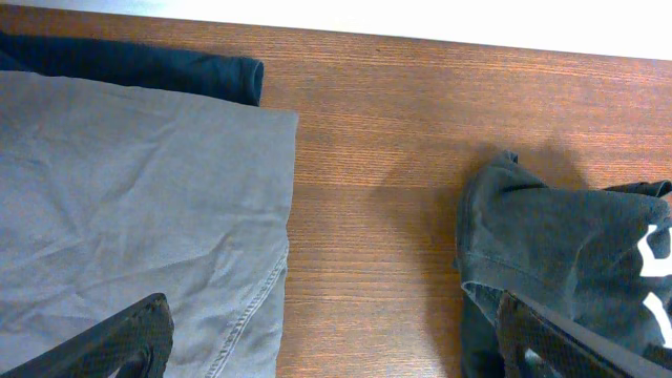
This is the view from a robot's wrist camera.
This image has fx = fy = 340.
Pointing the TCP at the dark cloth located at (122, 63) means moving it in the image up.
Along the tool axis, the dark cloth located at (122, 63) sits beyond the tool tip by 22.4 centimetres.
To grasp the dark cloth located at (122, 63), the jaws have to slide left.
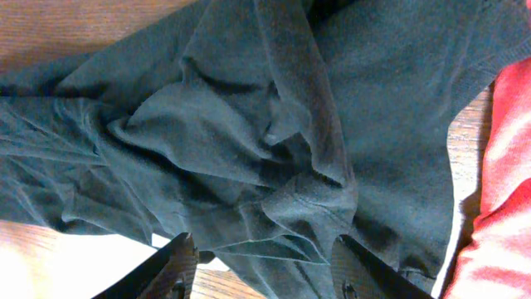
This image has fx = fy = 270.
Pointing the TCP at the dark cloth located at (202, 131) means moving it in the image up.
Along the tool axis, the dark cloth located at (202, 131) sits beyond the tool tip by 8.6 centimetres.
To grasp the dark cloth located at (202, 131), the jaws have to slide left.
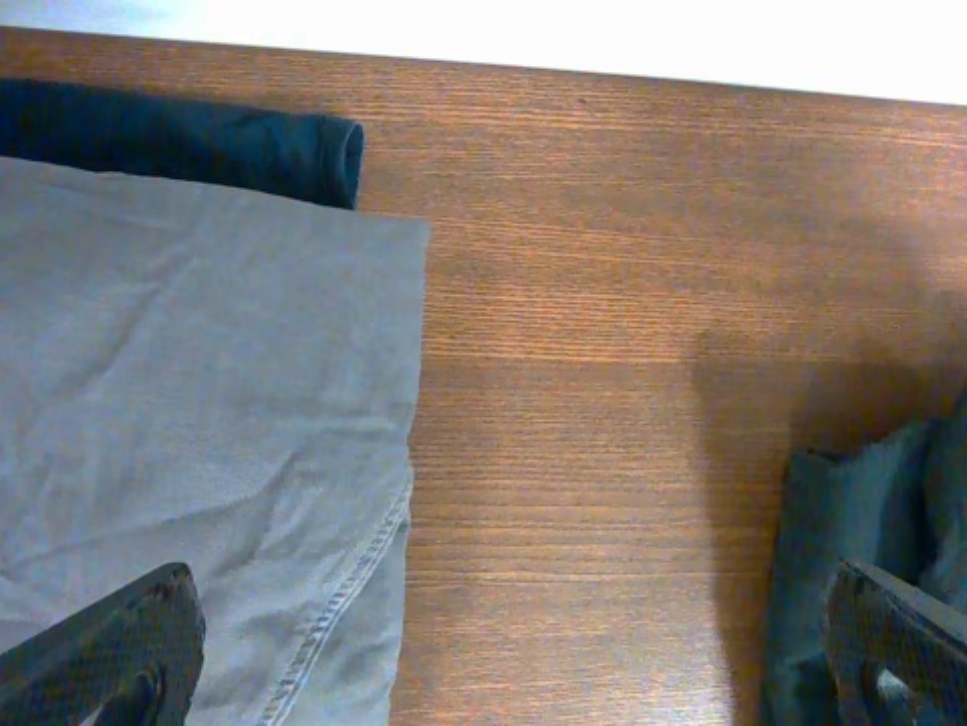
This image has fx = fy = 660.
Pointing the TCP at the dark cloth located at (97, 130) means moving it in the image up.
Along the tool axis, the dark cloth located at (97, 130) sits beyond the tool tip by 22.2 centimetres.
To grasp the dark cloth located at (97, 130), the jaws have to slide left.
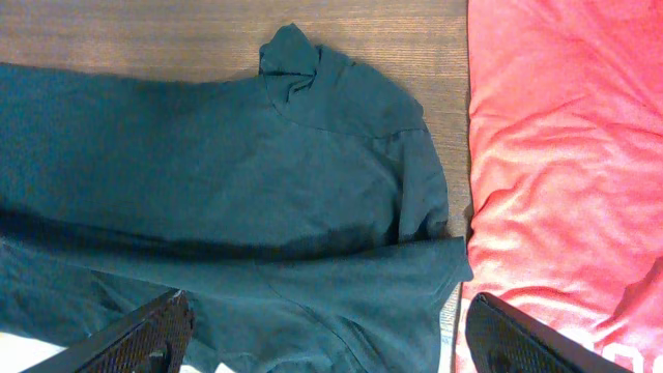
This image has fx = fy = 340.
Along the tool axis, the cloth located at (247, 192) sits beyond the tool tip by 26.2 centimetres.
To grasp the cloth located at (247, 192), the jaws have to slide left.
